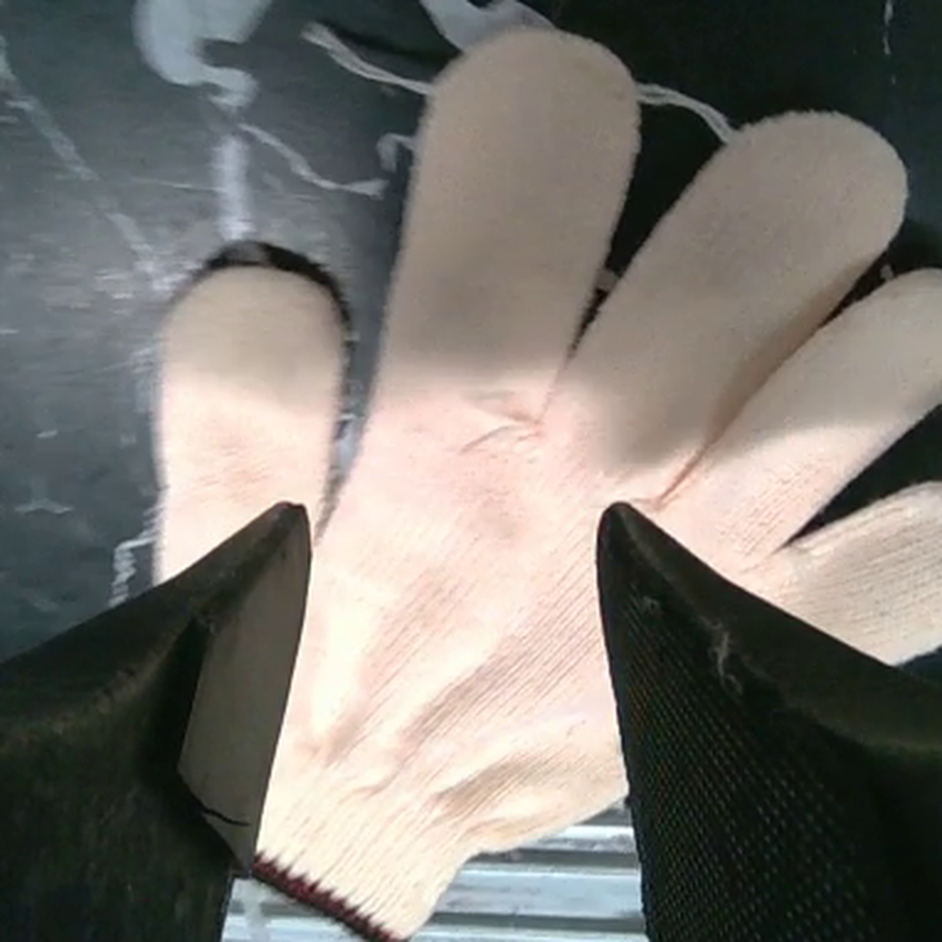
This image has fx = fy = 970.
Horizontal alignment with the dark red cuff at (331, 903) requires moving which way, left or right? Left.
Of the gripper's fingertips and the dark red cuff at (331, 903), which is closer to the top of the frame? The gripper's fingertips.
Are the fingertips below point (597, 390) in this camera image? Yes.
